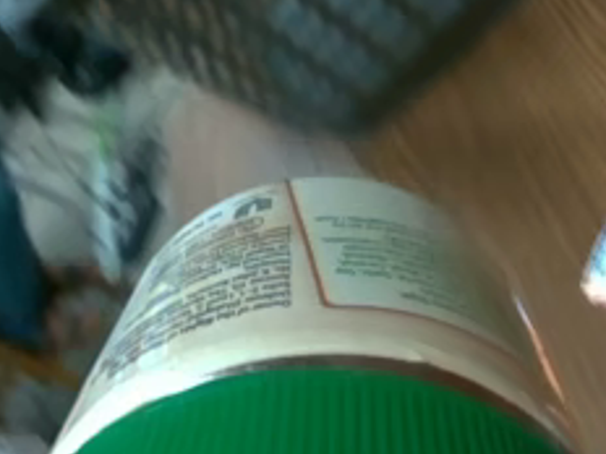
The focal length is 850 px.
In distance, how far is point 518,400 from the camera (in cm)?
8.8

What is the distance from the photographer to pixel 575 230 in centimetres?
49.4

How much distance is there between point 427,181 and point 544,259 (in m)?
0.13

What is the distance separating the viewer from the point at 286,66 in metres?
0.60

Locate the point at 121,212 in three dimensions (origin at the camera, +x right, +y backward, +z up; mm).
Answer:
(-555, -2651, 44)

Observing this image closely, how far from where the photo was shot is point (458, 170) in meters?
0.58

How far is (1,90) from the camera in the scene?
314.3cm

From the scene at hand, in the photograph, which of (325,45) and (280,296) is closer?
(280,296)

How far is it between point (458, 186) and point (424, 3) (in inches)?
5.13

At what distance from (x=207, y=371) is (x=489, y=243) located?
0.47 m

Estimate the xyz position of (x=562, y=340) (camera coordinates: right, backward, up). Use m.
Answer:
(0.146, -0.467, -0.064)

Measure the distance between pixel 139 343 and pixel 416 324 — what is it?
31 millimetres

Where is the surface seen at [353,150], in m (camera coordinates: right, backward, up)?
(0.042, -0.685, 0.062)

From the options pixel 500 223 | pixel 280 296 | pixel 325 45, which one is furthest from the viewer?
pixel 325 45

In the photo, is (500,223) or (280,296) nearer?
(280,296)

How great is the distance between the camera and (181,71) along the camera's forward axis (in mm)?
613

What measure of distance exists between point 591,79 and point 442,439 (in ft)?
1.65

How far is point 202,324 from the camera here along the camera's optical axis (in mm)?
93

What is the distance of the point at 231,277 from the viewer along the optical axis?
10.0cm

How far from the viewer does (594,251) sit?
477 mm

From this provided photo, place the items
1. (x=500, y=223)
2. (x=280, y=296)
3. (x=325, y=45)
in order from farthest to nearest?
1. (x=325, y=45)
2. (x=500, y=223)
3. (x=280, y=296)
